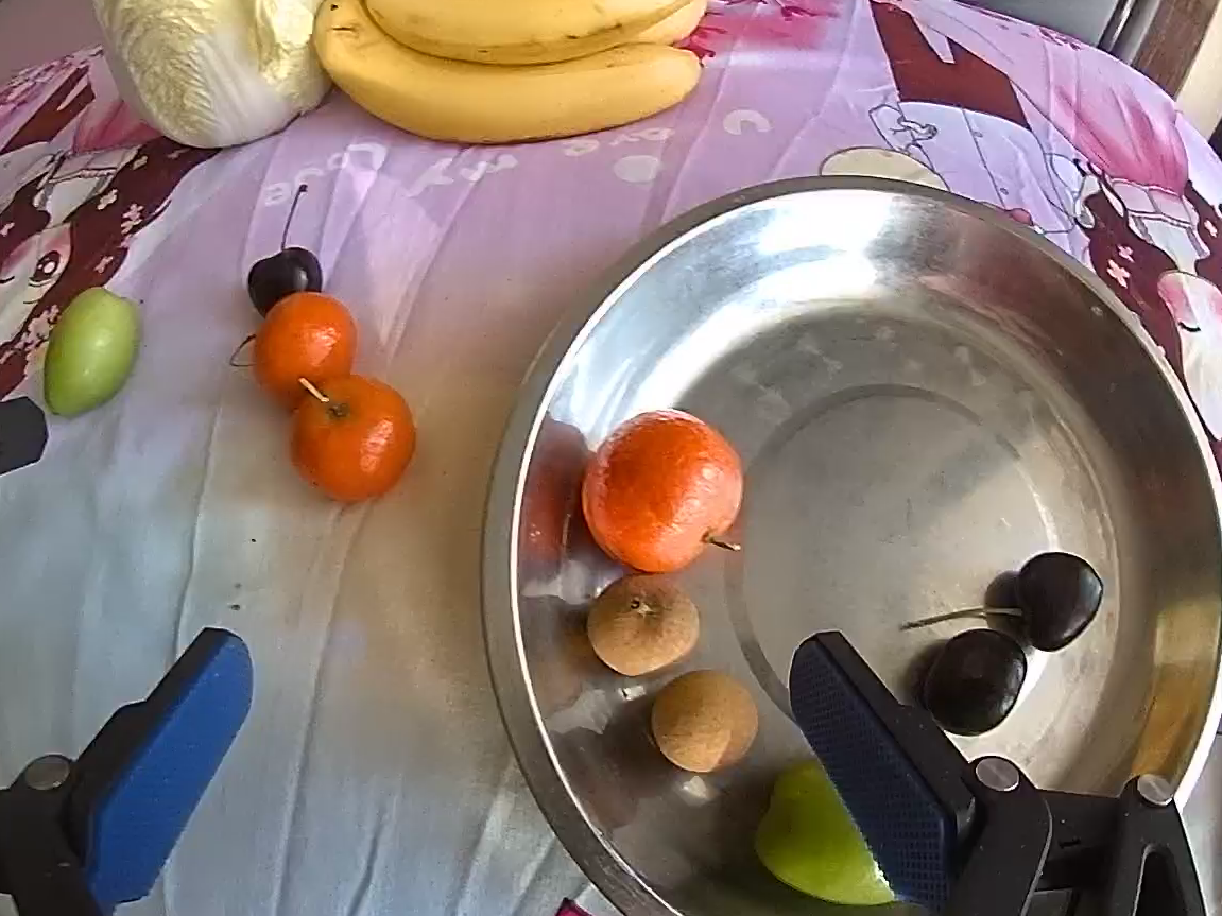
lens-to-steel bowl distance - 178 mm
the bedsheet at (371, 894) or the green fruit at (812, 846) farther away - the bedsheet
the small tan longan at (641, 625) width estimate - 25 mm
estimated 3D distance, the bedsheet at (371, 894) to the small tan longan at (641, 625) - 102 mm
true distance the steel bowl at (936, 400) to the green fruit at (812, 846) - 140 mm
